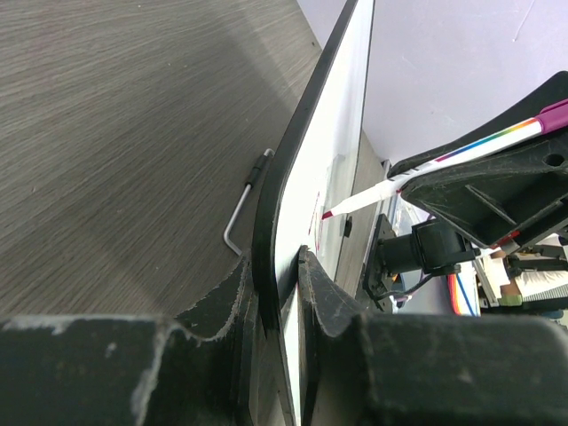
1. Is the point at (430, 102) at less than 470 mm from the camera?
No
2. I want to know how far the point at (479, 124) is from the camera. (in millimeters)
Depth: 715 mm.
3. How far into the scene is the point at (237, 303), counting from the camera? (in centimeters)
Around 8.7 cm.
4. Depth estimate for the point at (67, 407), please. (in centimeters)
Roughly 2.9 cm.
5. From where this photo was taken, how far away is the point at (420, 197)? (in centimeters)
Roughly 19.9 cm from the viewpoint.
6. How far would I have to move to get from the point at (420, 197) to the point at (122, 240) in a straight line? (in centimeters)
It comes to 20.1 cm.
